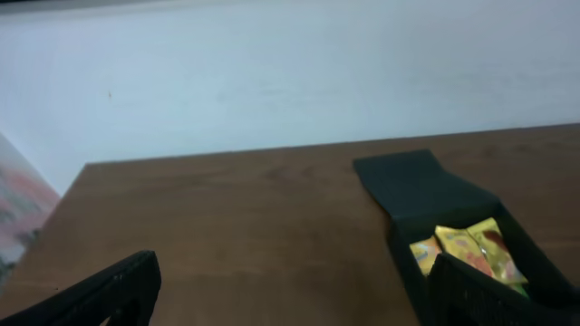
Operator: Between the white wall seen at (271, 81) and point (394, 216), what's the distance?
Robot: I get 16.2 inches.
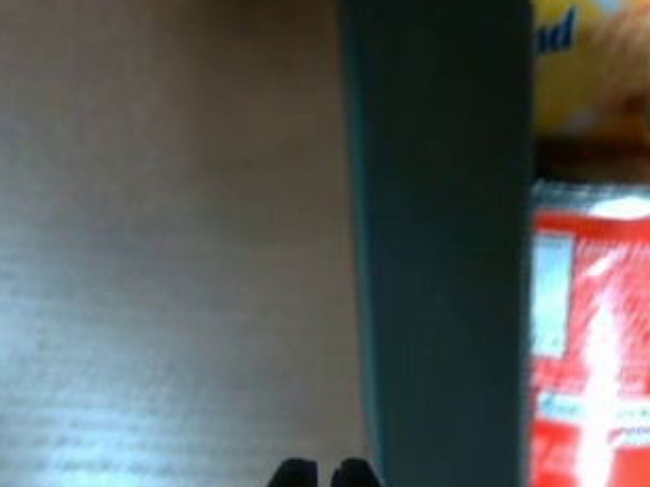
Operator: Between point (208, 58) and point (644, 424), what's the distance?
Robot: I get 4.8 inches.
